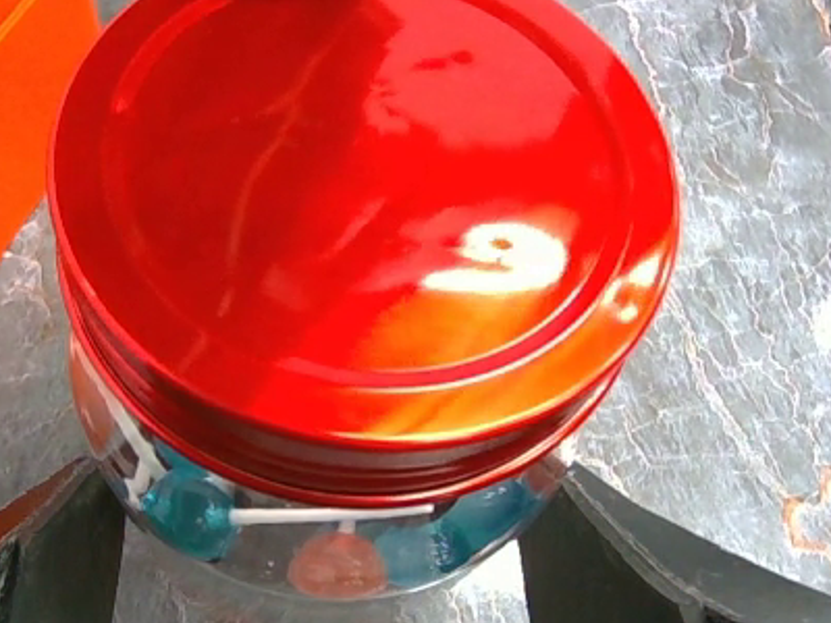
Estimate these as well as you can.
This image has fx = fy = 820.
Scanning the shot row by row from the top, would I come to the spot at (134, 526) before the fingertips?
No.
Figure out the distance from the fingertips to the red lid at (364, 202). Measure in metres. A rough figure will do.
About 0.08 metres straight-line.
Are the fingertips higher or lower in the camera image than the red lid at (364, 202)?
In the camera image, the fingertips appear lower than the red lid at (364, 202).
